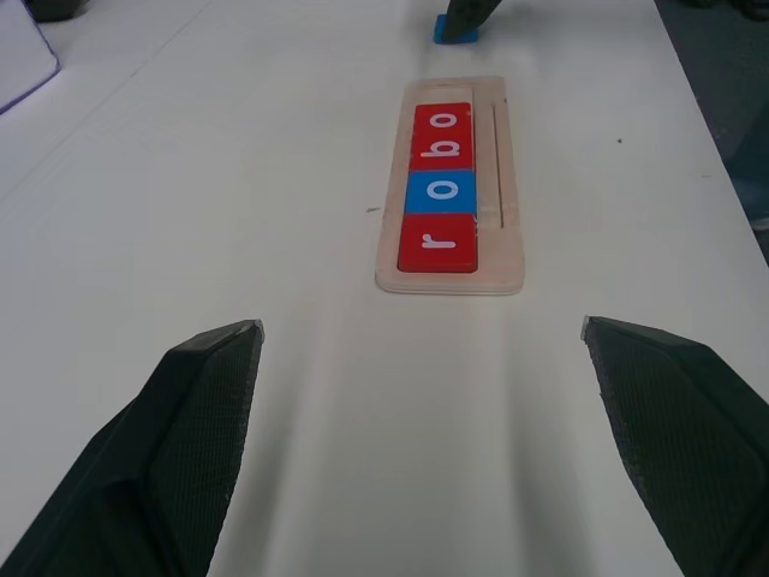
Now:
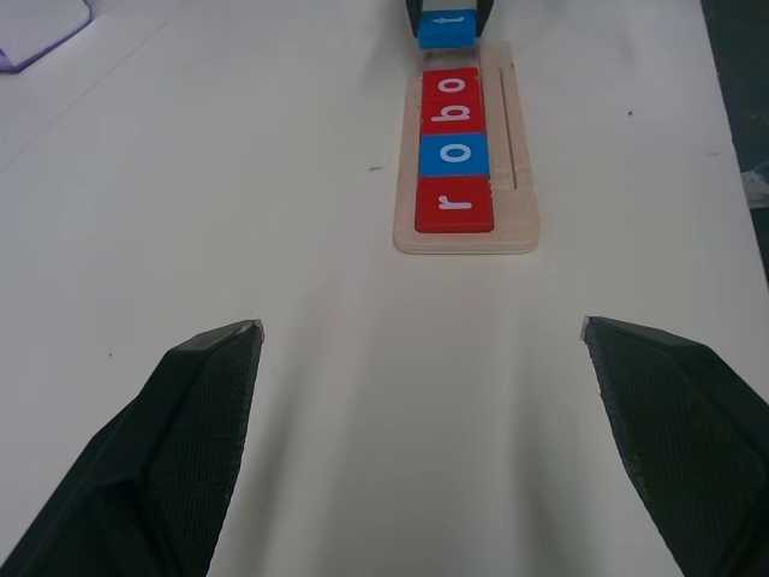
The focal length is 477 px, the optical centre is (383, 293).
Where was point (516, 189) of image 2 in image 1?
[502, 228]
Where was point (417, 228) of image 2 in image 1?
[399, 267]
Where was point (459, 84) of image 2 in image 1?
[451, 119]
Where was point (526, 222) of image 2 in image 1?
[511, 263]
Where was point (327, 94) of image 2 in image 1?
[320, 129]
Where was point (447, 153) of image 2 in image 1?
[434, 190]
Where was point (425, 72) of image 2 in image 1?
[418, 107]
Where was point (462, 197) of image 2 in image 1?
[446, 236]
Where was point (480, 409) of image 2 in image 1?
[454, 461]
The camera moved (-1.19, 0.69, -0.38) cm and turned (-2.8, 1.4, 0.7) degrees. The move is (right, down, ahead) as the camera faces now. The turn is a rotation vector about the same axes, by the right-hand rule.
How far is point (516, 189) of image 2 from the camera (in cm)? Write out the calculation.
Same point in image 1: (502, 228)
Lens distortion: small
Without the rotation = (502, 228) rotated by (2.8, -1.4, -0.7) degrees = (490, 203)
Disparity in x = 490 - 516 = -26 px
Pixels from centre = 490 - 383 = 107 px
Depth = (focal length * move right - pixels from centre * move ahead) / disparity = (477 * (-1.19) - 107 * (-0.38)) / (-26) = (-567.63 - (-40.66)) / (-26) = -526.97 / (-26) = 20.3 cm
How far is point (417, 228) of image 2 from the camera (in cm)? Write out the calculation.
Same point in image 1: (399, 267)
Lens distortion: small
Without the rotation = (399, 267) rotated by (2.8, -1.4, -0.7) degrees = (387, 243)
Disparity in x = 387 - 417 = -30 px
Pixels from centre = 387 - 383 = 4 px
Depth = (focal length * move right - pixels from centre * move ahead) / disparity = (477 * (-1.19) - 4 * (-0.38)) / (-30) = (-567.63 - (-1.52)) / (-30) = -566.11 / (-30) = 18.9 cm
